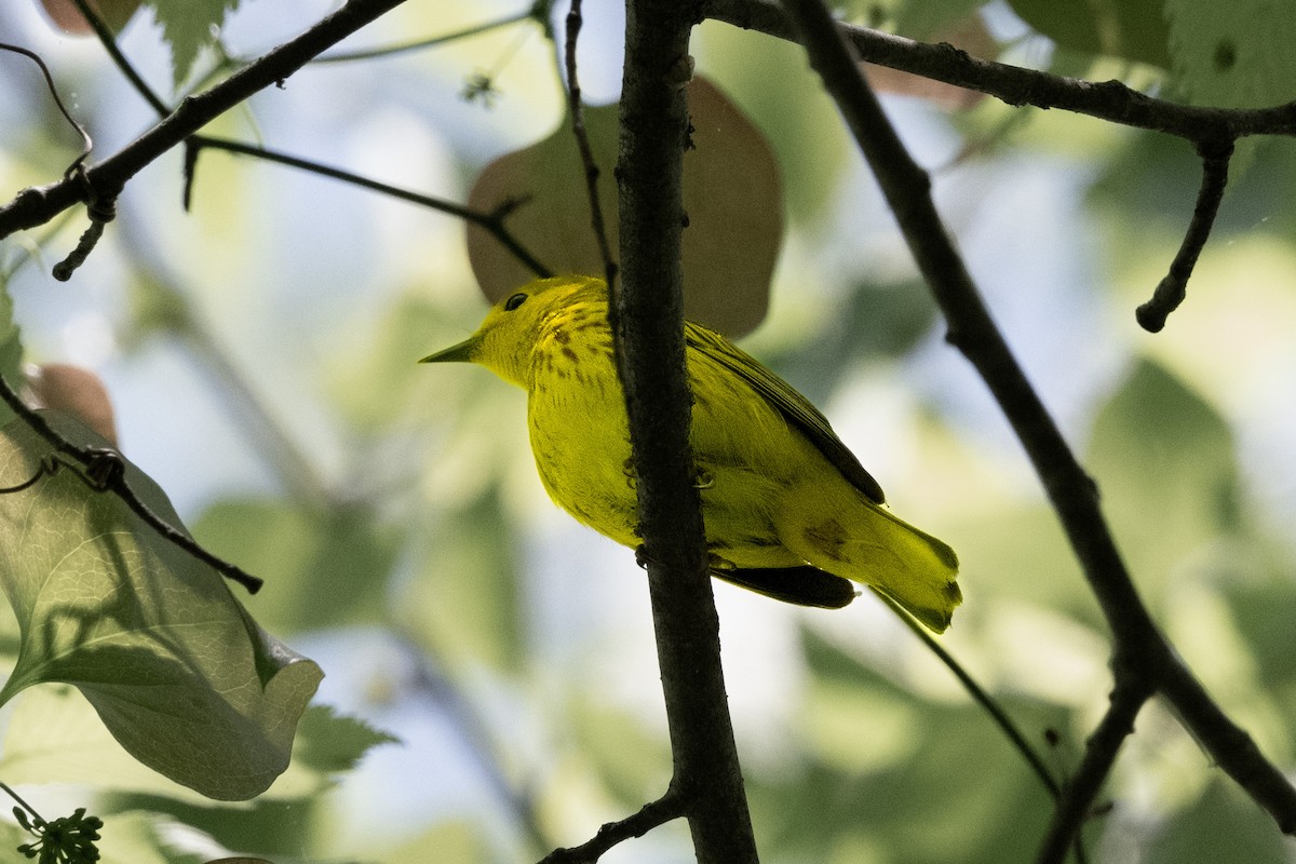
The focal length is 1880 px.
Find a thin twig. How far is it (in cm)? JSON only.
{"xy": [388, 189], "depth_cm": 35.0}
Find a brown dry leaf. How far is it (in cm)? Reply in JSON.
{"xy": [709, 207], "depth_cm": 36.7}
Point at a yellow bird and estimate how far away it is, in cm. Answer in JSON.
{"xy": [738, 459], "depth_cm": 37.1}
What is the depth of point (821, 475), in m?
0.375
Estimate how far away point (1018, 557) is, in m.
0.478
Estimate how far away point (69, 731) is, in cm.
31.0
